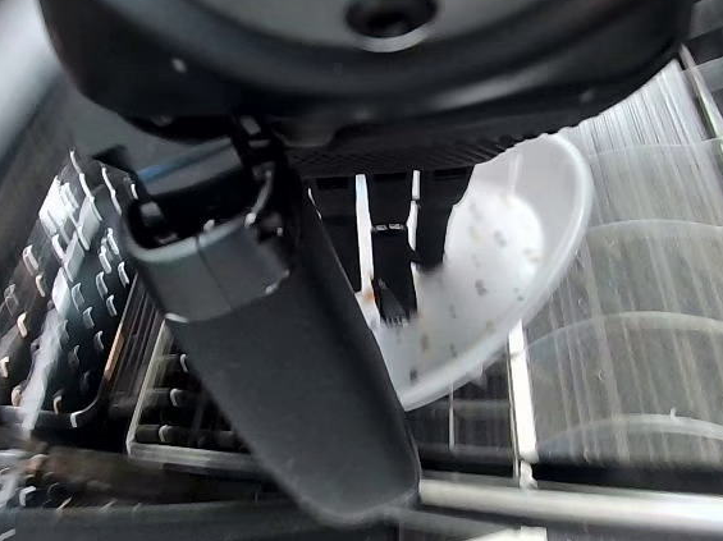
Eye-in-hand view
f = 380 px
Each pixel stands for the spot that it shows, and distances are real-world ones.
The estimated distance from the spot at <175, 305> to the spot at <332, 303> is 1 inch.
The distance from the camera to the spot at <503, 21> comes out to 2 inches.
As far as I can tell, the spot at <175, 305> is 2 inches from the camera.
